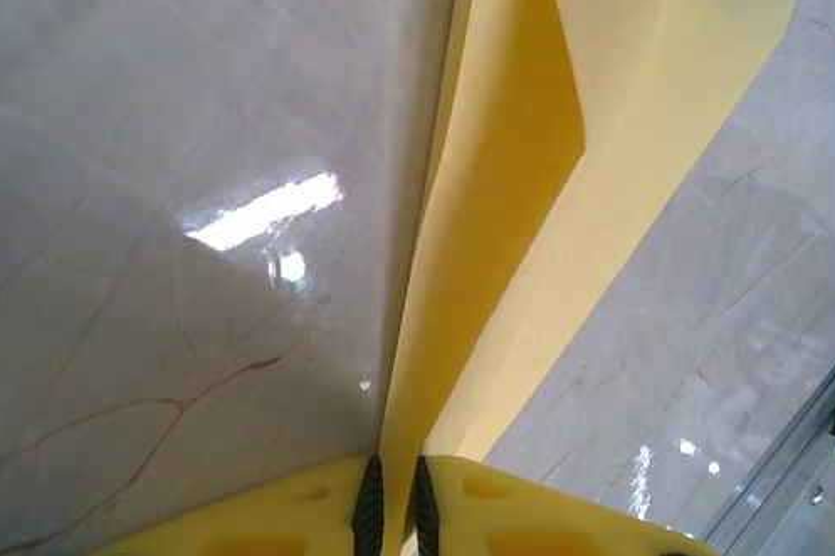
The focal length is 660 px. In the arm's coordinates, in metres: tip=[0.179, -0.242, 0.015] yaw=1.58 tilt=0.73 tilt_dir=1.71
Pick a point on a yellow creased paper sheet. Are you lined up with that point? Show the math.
Yellow creased paper sheet: at (612, 31)
Going straight down, the gripper lands at: (387, 483)
Gap right in the picture ≈ 0.043 m
Gap up in the picture ≈ 0.060 m
Picture right, in the arm's axes = (cos(yaw), sin(yaw)) = (cos(1.58), sin(1.58)) = (-0.009, 1.000)
Picture up, in the arm's axes = (-sin(yaw), cos(yaw)) = (-1.000, -0.009)
Move = gap right × picture right + gap up × picture up = 0.043 × (-0.009, 1.000) + 0.060 × (-1.000, -0.009) = (-0.060, 0.042) m
New position = tip + move = (0.179, -0.242) + (-0.060, 0.042) = (0.119, -0.200) m
Distance to move = √((-0.060)² + 0.042²) = 0.073 m
Lined up (within 0.02 m)? 0.073 ≥ 0.02, so no
